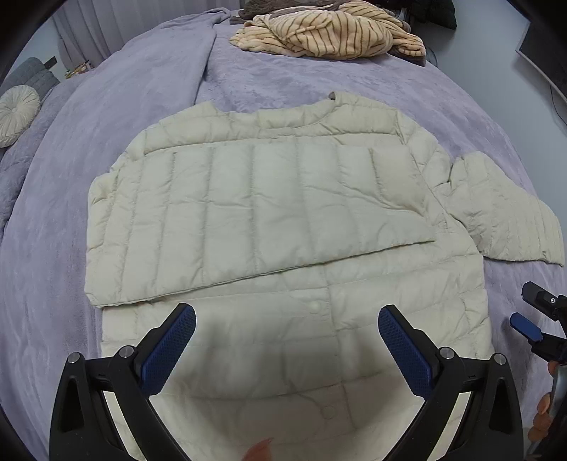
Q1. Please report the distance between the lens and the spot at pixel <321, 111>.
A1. About 24.3 centimetres.

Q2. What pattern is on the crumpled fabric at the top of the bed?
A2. Beige and dark stripes

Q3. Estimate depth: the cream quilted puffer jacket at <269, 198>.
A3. 19.1 centimetres or so.

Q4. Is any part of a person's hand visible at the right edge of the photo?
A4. Yes, some fingers are visible at the right edge.

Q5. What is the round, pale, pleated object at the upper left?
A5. It is a round cushion.

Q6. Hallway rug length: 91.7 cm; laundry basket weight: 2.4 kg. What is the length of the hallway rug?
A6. The hallway rug is 91.7 cm long.

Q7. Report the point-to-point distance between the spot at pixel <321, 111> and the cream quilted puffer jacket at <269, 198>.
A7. Roughly 15.1 centimetres.

